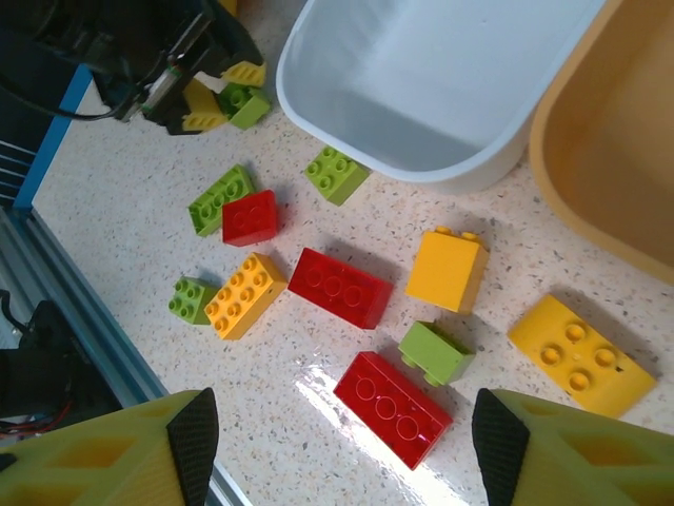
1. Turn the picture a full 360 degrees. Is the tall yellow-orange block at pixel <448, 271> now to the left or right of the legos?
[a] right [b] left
a
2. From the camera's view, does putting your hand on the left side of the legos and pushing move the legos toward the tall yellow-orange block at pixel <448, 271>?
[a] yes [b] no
a
